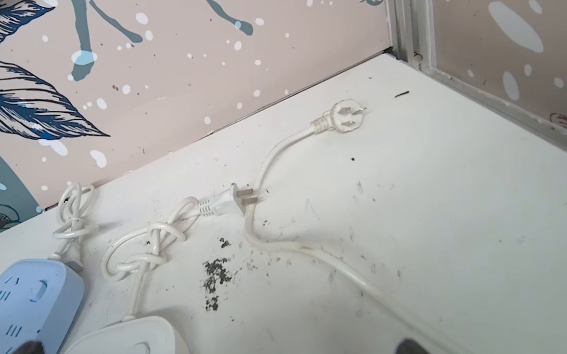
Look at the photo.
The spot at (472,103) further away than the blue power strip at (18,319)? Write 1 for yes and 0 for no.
1
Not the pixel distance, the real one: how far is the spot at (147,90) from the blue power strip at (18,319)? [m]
0.289m.
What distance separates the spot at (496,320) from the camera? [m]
0.230m.
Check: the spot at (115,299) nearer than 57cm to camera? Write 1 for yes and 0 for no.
1
